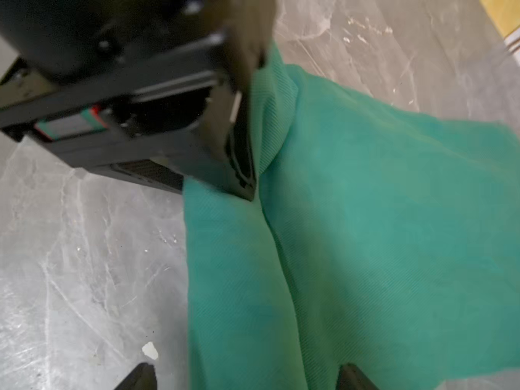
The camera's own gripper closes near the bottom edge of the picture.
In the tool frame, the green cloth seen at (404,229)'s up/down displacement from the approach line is 0.1 cm up.
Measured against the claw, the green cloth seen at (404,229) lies right.
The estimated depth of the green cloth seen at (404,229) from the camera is 19.4 cm.
